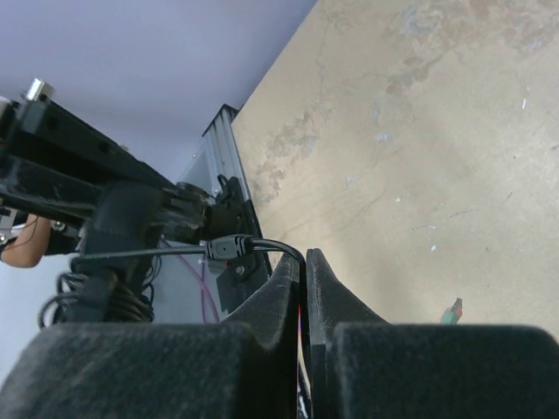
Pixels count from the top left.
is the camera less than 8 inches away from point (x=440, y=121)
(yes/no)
no
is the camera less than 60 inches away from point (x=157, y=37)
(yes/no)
yes
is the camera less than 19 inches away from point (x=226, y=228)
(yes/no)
no
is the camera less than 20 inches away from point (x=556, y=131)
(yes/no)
yes
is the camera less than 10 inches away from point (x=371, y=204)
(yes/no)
no
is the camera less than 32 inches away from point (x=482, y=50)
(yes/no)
yes
